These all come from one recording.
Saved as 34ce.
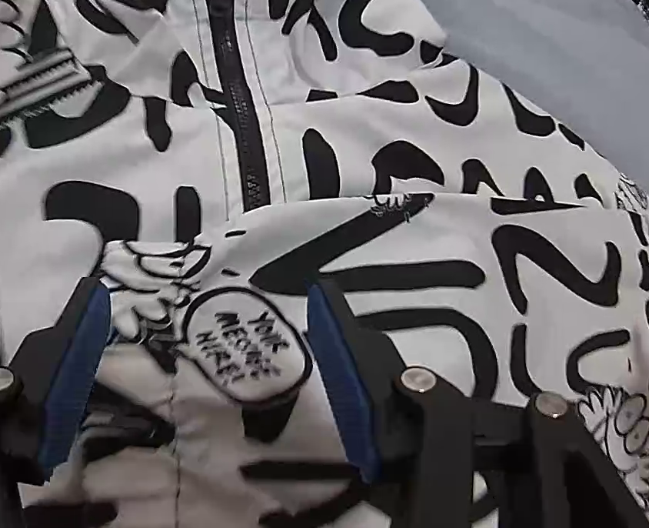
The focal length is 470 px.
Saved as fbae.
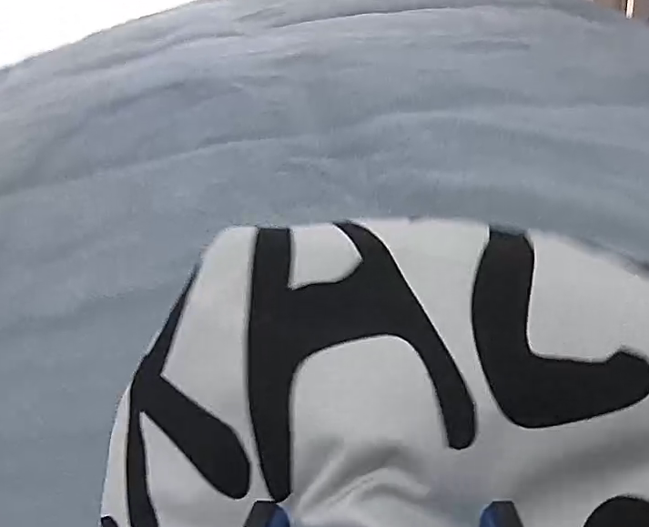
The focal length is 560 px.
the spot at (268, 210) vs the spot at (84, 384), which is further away That's the spot at (268, 210).
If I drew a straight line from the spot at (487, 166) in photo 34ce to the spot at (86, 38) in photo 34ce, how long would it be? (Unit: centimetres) Straight line: 24.0 centimeters.
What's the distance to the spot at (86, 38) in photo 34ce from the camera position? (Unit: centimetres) The depth is 19.8 centimeters.
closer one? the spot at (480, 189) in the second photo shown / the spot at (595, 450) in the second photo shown Looks like the spot at (595, 450) in the second photo shown.
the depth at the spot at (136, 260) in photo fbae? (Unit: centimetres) I'd say 35.8 centimeters.
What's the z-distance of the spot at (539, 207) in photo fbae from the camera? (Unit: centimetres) Looks like 37.3 centimeters.
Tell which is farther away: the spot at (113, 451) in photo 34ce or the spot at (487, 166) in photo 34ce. Probably the spot at (487, 166) in photo 34ce.
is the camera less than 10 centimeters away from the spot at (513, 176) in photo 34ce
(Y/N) N
